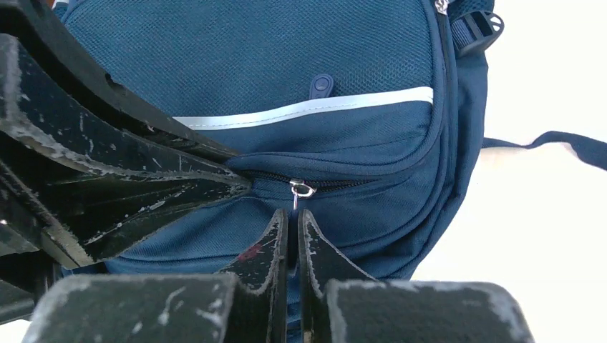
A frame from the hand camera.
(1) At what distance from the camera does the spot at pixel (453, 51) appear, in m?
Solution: Approximately 0.168 metres.
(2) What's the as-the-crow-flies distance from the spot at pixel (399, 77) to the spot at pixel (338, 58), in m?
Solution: About 0.036 metres, straight-line.
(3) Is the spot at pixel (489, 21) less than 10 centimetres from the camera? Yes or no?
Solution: no
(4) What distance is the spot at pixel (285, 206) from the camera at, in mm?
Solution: About 166 millimetres from the camera.
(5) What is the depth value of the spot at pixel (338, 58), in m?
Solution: That's 0.176 metres.
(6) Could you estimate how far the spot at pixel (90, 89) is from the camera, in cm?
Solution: Estimated at 9.2 centimetres.
